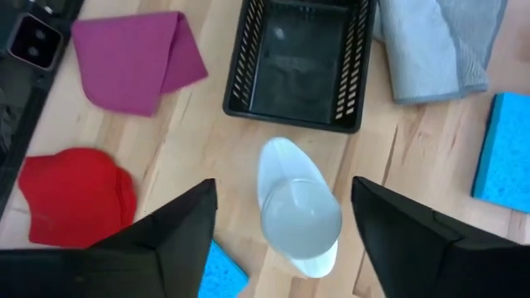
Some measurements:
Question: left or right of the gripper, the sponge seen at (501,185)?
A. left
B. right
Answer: B

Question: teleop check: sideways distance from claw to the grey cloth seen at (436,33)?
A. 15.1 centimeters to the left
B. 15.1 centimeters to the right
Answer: B

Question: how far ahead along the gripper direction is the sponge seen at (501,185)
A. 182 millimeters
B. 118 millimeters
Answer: B

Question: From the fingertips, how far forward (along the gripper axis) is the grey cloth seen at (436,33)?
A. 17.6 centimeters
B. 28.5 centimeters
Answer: A

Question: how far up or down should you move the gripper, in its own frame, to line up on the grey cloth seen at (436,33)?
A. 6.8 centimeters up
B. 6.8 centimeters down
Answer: A

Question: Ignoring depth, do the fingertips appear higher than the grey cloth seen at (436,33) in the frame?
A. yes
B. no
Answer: B

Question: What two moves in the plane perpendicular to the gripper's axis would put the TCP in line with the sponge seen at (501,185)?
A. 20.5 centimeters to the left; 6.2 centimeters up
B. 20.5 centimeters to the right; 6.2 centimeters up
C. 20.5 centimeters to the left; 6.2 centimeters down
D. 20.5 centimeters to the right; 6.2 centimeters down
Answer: D

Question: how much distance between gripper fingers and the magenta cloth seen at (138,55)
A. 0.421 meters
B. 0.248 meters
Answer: B

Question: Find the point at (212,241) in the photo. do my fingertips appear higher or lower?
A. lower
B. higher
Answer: B

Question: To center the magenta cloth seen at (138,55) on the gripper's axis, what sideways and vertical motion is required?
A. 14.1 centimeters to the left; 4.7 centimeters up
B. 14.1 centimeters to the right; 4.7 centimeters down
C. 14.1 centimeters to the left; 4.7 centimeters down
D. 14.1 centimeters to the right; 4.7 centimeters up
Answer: A

